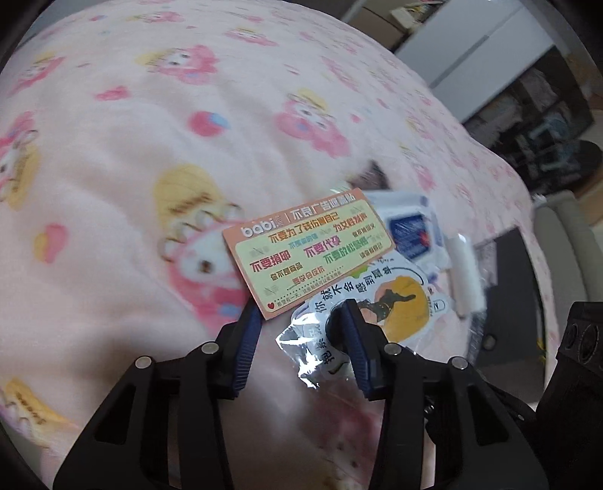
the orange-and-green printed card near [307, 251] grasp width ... 5.0 centimetres
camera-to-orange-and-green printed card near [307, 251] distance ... 12.8 centimetres
